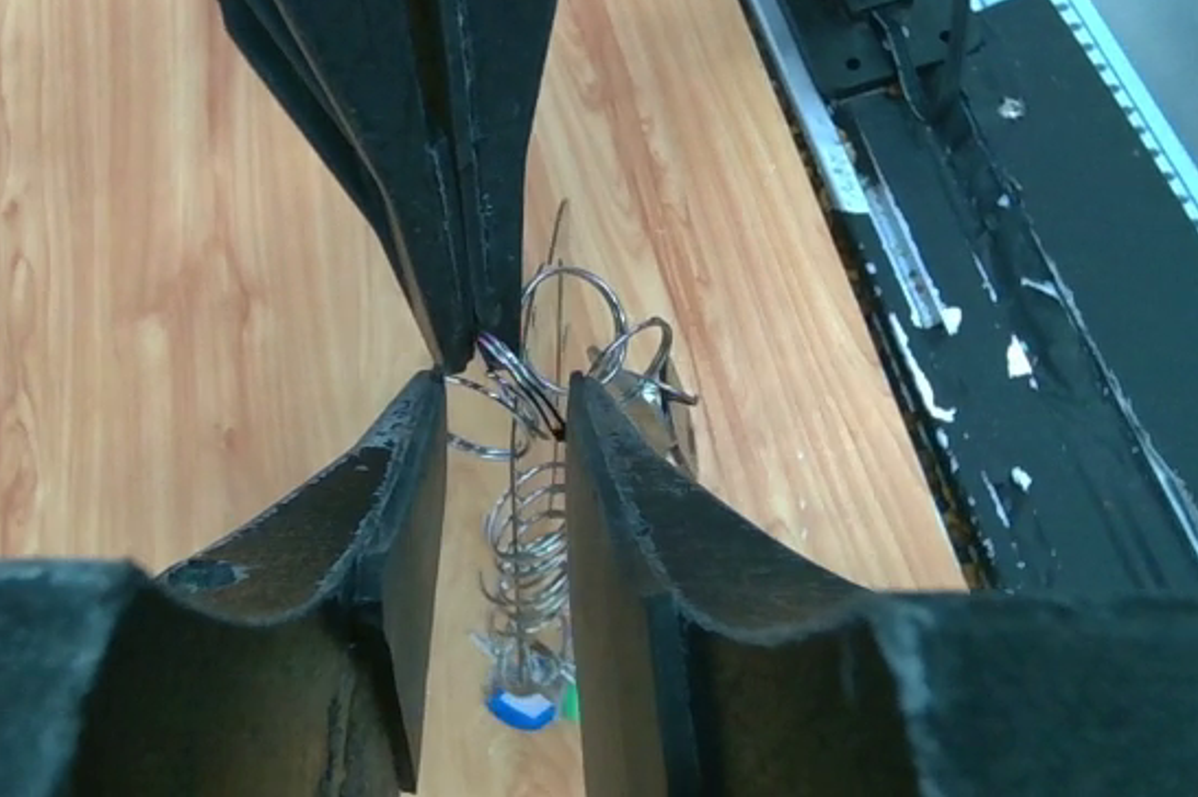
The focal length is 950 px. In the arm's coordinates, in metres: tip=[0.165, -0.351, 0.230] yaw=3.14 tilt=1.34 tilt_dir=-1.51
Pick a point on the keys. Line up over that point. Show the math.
Keys: pixel (526, 708)
Where the gripper would land: (653, 580)
Offset right in the image ≈ -0.046 m
Offset up in the image ≈ -0.042 m
Image right, in the arm's axes = (cos(yaw), sin(yaw)) = (cos(3.14), sin(3.14)) = (-1.000, 0.002)
Image up, in the arm's axes = (-sin(yaw), cos(yaw)) = (-0.002, -1.000)
Move = offset right × image right + offset up × image up = -0.046 × (-1.000, 0.002) + (-0.042) × (-0.002, -1.000) = (0.046, 0.042) m
New position = tip + move = (0.165, -0.351) + (0.046, 0.042) = (0.211, -0.309) m
Length of the move = √(0.046² + 0.042²) = 0.062 m
Lined up before the move (within 0.02 m)? 0.062 ≥ 0.02, so no
